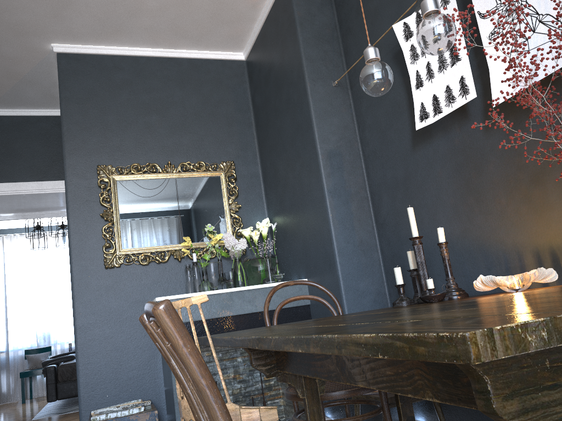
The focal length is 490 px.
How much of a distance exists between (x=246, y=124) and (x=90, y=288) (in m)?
1.78

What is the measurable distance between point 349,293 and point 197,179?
1.62 m

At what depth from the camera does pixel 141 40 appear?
3.80m

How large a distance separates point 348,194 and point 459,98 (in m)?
1.02

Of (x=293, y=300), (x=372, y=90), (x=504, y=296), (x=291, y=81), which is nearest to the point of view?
(x=504, y=296)

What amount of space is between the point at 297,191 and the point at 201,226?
0.87m

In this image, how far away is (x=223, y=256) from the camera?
12.3ft

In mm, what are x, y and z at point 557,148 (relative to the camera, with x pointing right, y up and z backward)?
(1004, 253, -1768)

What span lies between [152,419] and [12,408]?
17.9 feet

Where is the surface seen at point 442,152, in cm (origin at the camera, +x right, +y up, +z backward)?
(78, 32, -236)

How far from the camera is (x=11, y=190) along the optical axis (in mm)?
4398

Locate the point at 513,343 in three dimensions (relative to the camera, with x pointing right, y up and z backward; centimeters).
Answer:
(23, -12, -48)

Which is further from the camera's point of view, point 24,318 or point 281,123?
point 24,318

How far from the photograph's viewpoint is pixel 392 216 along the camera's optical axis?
280 cm

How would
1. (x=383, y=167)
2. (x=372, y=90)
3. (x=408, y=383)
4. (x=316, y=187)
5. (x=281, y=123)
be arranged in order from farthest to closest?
1. (x=281, y=123)
2. (x=316, y=187)
3. (x=383, y=167)
4. (x=372, y=90)
5. (x=408, y=383)

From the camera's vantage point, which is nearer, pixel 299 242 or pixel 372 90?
pixel 372 90

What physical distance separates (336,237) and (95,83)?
2273mm

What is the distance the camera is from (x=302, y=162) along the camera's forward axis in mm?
3212

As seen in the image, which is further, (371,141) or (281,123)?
(281,123)

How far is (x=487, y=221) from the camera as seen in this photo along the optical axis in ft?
6.95

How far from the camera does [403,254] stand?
273cm

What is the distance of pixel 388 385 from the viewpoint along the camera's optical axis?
107cm

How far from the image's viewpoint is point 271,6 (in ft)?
11.6
